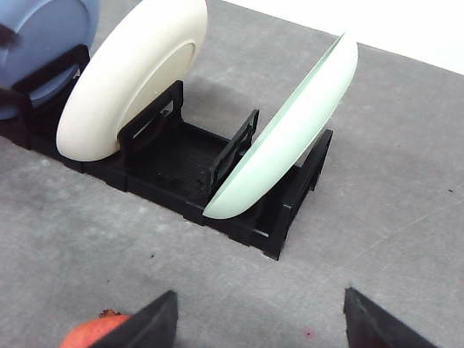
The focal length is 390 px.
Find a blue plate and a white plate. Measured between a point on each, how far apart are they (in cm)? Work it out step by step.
Blue plate: pixel (49, 26), depth ≈ 38.1 cm
White plate: pixel (293, 128), depth ≈ 26.4 cm
Difference in the image plane ≈ 25.6 cm
Depth difference = 38.1 - 26.4 = 11.7 cm
Straight-line distance = sqrt(difference in the image plane^2 + depth difference^2) = sqrt(25.6^2 + 11.7^2) = 28.1 cm
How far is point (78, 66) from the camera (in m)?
0.458
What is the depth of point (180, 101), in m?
0.445
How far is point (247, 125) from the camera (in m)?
0.398
